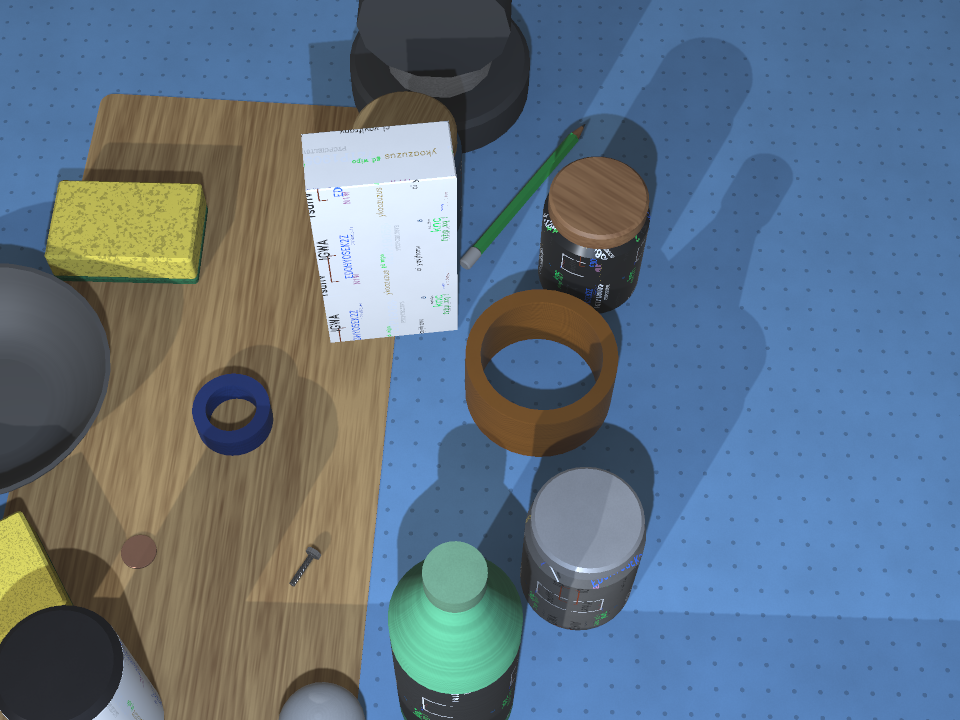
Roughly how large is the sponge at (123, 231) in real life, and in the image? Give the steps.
Real span ≈ 10.1 cm
Edge pixels: (49, 230), (204, 234)
Span in pixels = √((204 - 49)² + (234 - 230)²) = 155 px
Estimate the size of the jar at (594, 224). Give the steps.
Real span ≈ 9.2 cm
Edge pixels: (580, 298), (608, 158)
Span in pixels = √((608 - 580)² + (298 - 158)²) = 143 px
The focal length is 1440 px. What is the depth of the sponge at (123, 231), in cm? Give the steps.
Distance = focal length × real span / span in pixels = 1440 × 10.1 / 155 = 93.8 cm
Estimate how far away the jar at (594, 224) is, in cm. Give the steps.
Distance = focal length × real span / span in pixels = 1440 × 9.2 / 143 = 92.6 cm
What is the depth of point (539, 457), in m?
0.913
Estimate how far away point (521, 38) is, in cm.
102.9
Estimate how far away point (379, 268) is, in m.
0.876
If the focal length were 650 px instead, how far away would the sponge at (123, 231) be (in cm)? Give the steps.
Distance = focal length × real span / span in pixels = 650 × 10.1 / 155 = 42.4 cm
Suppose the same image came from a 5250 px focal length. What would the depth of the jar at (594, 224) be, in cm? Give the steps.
Distance = focal length × real span / span in pixels = 5250 × 9.2 / 143 = 337.8 cm
